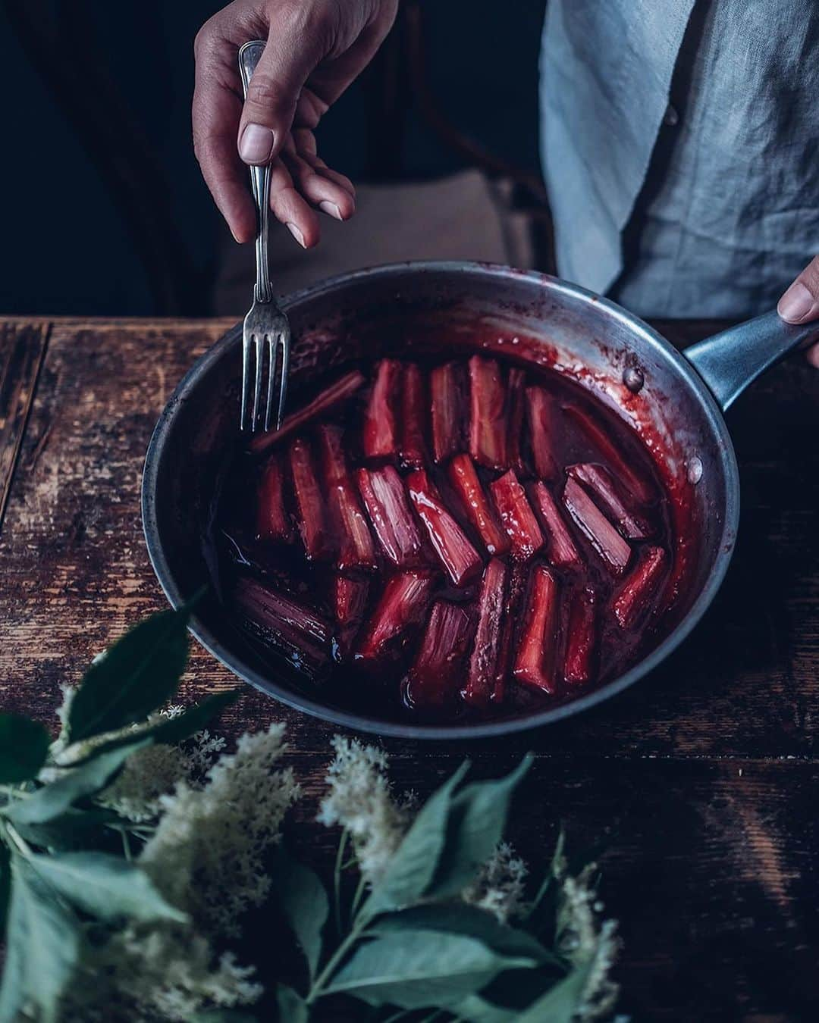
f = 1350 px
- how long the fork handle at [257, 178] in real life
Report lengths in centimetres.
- 12.0cm
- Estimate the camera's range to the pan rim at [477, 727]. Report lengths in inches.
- 21.2in
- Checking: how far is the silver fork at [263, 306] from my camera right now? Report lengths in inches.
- 24.9in
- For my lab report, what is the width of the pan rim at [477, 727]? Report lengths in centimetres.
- 25.0cm
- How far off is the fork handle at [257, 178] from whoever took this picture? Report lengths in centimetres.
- 62.3cm
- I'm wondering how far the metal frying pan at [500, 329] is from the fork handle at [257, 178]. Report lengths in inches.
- 5.8in
